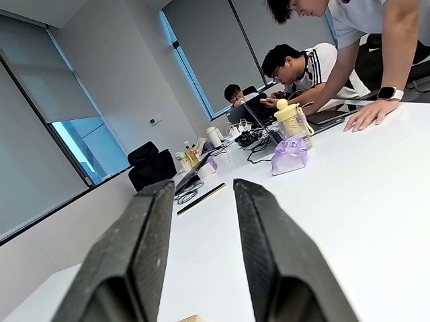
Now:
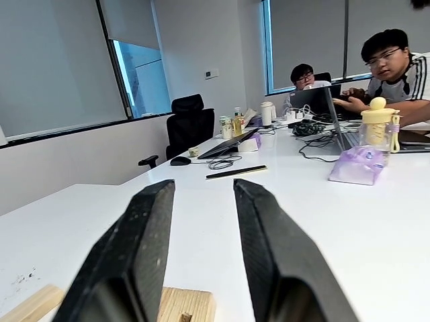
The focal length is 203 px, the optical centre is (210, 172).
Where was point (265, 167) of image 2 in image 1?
[224, 184]
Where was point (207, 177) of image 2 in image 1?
[178, 213]
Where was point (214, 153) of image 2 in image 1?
[179, 188]
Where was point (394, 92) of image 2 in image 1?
[304, 83]
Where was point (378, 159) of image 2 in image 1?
[301, 144]
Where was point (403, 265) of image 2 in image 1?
[333, 220]
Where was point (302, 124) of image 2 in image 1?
[243, 136]
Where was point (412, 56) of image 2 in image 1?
[306, 52]
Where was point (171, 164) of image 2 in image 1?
hidden
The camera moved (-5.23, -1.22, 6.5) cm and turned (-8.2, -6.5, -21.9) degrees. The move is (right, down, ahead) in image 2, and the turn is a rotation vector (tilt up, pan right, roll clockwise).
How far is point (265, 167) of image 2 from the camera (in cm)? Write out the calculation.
Match in image 1: (224, 184)
Lens distortion: small
Corrected for the turn = (224, 184) rotated by (8.2, 6.5, 21.9) degrees = (247, 164)
Shift in x = 247 - 265 = -18 px
Pixels from centre = 247 - 210 = 37 px
Depth = (focal length * move right - pixels from centre * move ahead) / shift = (203 * (-5.23) - 37 * 6.5) / (-18) = (-1061.69 - 240.5) / (-18) = -1302.19 / (-18) = 72.3 cm
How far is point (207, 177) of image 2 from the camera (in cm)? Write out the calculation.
Match in image 1: (178, 213)
Lens distortion: small
Corrected for the turn = (178, 213) rotated by (8.2, 6.5, 21.9) degrees = (194, 174)
Shift in x = 194 - 207 = -13 px
Pixels from centre = 194 - 210 = -16 px
Depth = (focal length * move right - pixels from centre * move ahead) / shift = (203 * (-5.23) - (-16) * 6.5) / (-13) = (-1061.69 - (-104)) / (-13) = -957.69 / (-13) = 73.7 cm
